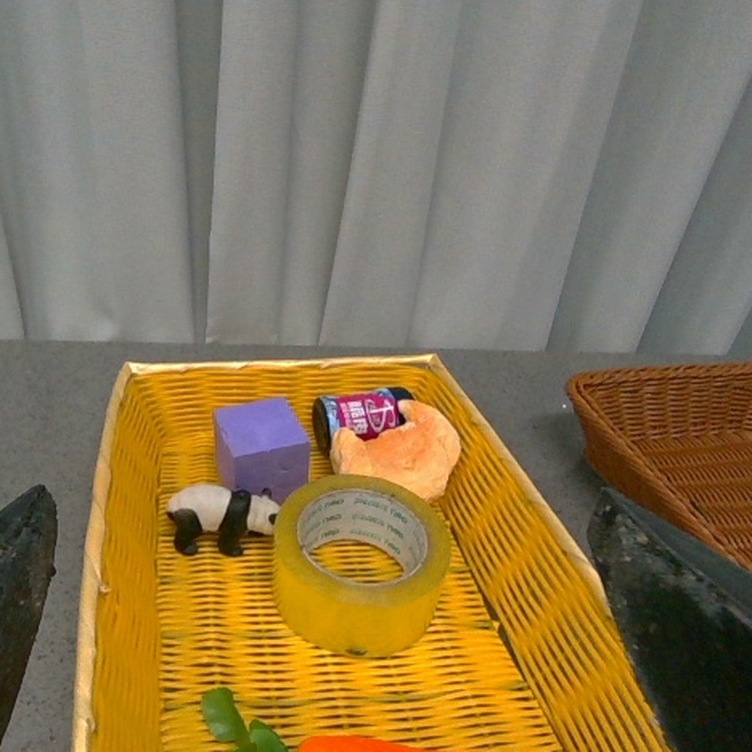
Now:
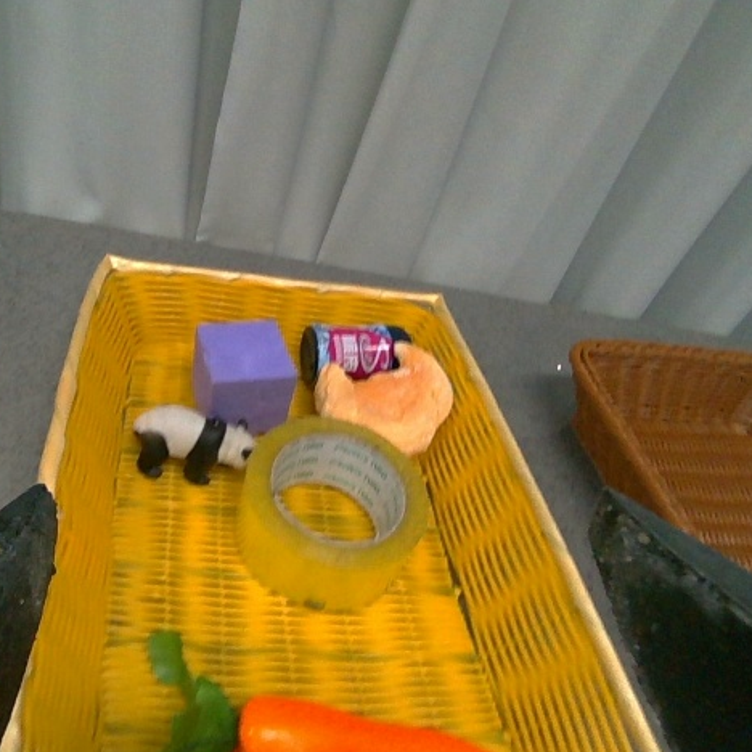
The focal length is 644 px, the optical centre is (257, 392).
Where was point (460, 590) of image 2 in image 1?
[498, 622]
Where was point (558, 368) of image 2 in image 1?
[563, 407]
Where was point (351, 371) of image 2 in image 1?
[361, 433]
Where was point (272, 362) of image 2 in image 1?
[285, 432]
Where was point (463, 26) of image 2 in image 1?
[409, 122]
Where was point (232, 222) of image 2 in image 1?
[236, 320]
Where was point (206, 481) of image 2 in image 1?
[240, 551]
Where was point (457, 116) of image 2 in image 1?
[420, 197]
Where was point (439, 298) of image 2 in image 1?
[434, 356]
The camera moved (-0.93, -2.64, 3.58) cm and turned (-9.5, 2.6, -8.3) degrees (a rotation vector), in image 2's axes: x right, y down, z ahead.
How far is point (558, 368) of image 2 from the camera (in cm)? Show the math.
In image 1: (563, 407)
Lens distortion: small
Corrected for the turn = (563, 407) rotated by (9.5, -2.6, 8.3) degrees = (532, 342)
Disparity in x = 532 - 558 = -26 px
Pixels from centre = 532 - 257 = 275 px
Depth = (focal length * move right - pixels from centre * move ahead) / disparity = (644 * (-0.93) - 275 * 3.58) / (-26) = (-598.92 - 984.5) / (-26) = -1583.42 / (-26) = 60.9 cm
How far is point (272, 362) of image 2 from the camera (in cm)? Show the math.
In image 1: (285, 432)
Lens distortion: small
Corrected for the turn = (285, 432) rotated by (9.5, -2.6, 8.3) degrees = (258, 327)
Disparity in y = 327 - 362 = -35 px
Pixels from centre = 327 - 392 = -65 px
Depth = (focal length * move down - pixels from centre * move ahead) / disparity = (644 * (-2.64) - (-65) * 3.58) / (-35) = (-1700.16 - (-232.7)) / (-35) = -1467.46 / (-35) = 41.9 cm
